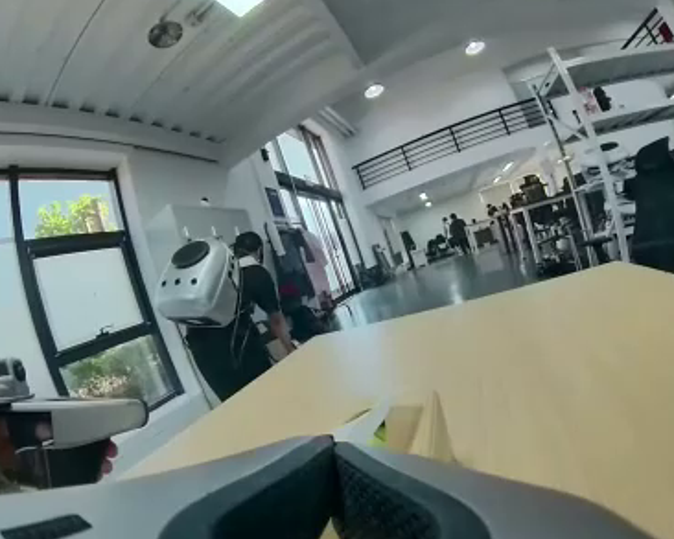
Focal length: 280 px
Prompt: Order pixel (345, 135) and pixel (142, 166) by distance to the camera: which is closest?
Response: pixel (142, 166)

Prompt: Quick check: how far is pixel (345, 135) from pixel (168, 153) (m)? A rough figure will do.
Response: 3.1

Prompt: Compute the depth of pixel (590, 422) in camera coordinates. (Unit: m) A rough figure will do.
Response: 0.2

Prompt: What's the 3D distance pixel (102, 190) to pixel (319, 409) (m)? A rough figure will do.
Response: 2.8

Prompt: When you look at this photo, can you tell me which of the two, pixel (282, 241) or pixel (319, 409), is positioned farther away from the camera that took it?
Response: pixel (282, 241)

